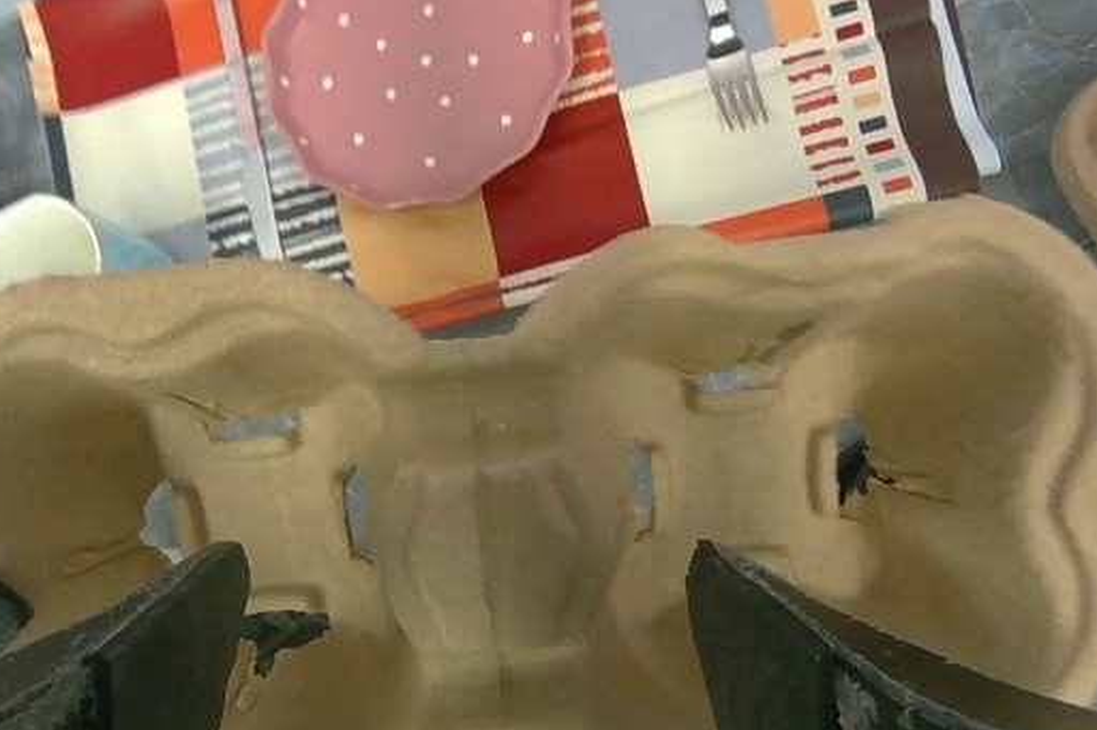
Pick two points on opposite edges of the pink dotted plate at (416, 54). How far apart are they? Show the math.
True span ≈ 19.4 cm
Edges: (266, 68), (573, 68)
Span in the image = 573 - 266 = 307 px
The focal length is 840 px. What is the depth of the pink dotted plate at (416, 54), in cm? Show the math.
Distance from the camera = focal length · true span / span in the image = 840 · 19.4 / 307 = 53.1 cm
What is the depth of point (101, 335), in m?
0.140
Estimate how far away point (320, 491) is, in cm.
17.0
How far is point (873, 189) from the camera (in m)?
0.451
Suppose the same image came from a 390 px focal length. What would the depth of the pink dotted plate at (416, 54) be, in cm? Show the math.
Distance from the camera = focal length · true span / span in the image = 390 · 19.4 / 307 = 24.6 cm
